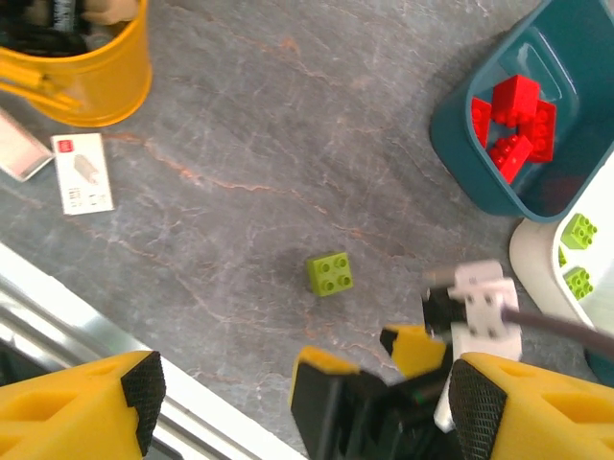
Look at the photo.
1. Tell me if the yellow cup at pixel (97, 78) is farther away than the white card at pixel (82, 172). Yes or no?
No.
2. Depth reading at the surface at (48, 346)? Give it in millimetres.
267
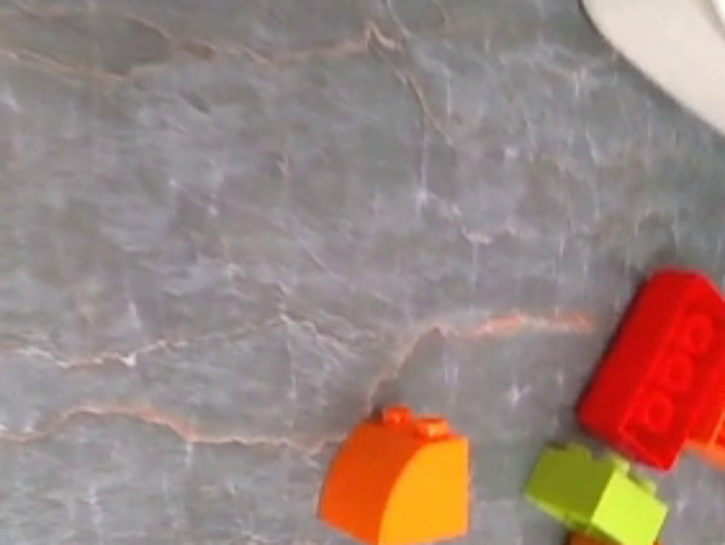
3. Tell me if the grey worktop at pixel (181, 34) is farther away than the red brick at pixel (664, 368). Yes or no?
No.
4. Depth reading at the surface at (466, 404)? Give it in millimetres.
341
